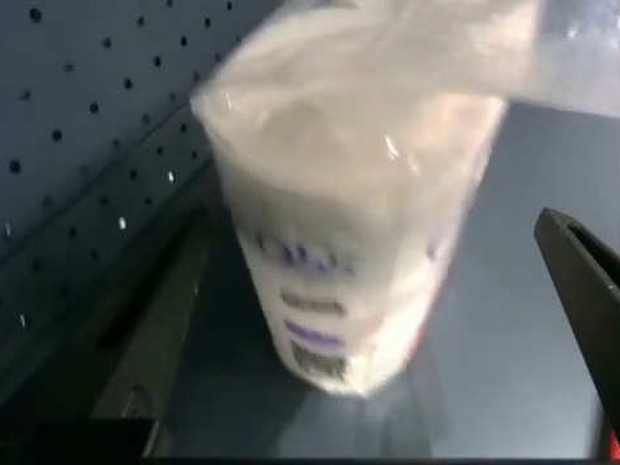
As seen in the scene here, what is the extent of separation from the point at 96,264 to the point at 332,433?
7.36 inches

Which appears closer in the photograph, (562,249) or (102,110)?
(562,249)

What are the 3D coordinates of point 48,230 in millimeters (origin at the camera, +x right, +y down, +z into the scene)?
(-149, -1, 254)

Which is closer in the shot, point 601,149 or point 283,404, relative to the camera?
point 283,404

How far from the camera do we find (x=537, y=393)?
19.9cm

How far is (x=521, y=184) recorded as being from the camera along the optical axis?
28.1 cm

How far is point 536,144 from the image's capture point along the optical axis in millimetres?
303

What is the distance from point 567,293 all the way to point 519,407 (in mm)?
119

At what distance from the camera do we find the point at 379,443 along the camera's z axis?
19.8 cm

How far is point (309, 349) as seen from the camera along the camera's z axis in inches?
6.76

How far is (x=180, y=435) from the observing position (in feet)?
0.719

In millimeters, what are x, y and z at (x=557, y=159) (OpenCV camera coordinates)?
(181, -53, 296)

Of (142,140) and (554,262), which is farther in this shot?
(142,140)

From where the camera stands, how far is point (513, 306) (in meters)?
0.228

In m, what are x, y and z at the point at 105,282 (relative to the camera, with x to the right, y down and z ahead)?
(-0.137, 0.033, 0.294)

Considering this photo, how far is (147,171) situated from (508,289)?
0.805ft

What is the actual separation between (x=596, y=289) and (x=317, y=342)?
0.323ft

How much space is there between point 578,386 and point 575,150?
0.183 meters

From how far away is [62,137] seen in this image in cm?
24.4

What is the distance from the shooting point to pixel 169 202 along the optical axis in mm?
323

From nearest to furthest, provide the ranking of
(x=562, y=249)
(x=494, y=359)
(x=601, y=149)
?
(x=562, y=249)
(x=494, y=359)
(x=601, y=149)

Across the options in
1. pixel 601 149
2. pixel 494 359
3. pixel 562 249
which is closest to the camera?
pixel 562 249

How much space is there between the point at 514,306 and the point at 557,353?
0.103ft
